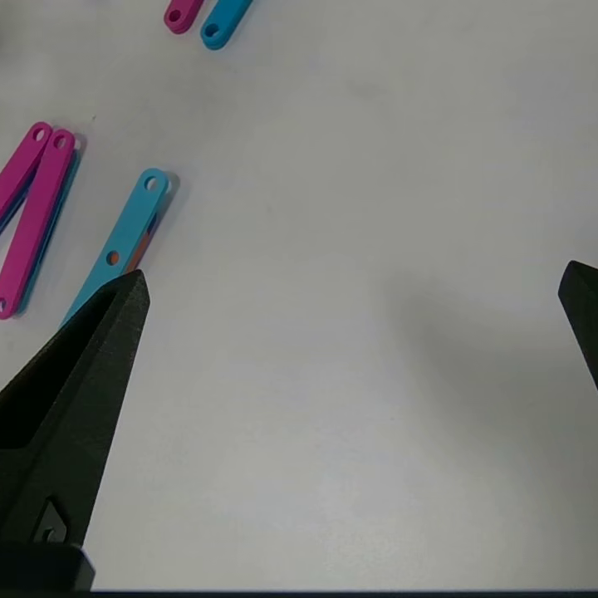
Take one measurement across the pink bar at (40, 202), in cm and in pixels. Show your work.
True span ≈ 13.0 cm
Endpoints: (0, 319), (66, 130)
Apparent span = sqrt((66 - 0)^2 + (319 - 130)^2) = 200 px
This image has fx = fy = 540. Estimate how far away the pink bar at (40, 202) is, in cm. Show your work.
Depth = focal length * true span / apparent span = 540 * 13.0 / 200 = 35.1 cm
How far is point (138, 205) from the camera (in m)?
0.32
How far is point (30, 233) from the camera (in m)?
0.34
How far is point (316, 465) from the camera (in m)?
0.27
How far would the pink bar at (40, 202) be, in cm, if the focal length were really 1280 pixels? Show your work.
Depth = focal length * true span / apparent span = 1280 * 13.0 / 200 = 83.2 cm
